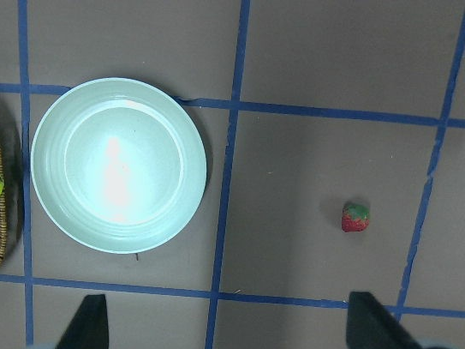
(1) In which direction and by how much should the end effector translate sideways to align with the pale mint plate located at (119, 159)? No need to be exact.
Solution: Left 109 millimetres
(2) up or down, tool frame, gripper line to the pale mint plate located at (119, 159), how far
No need to be exact.
Solution: Up 27 millimetres
(3) Forward gap along the approach axis between gripper tips and the pale mint plate located at (119, 159)? No need to be exact.
Solution: Around 312 millimetres
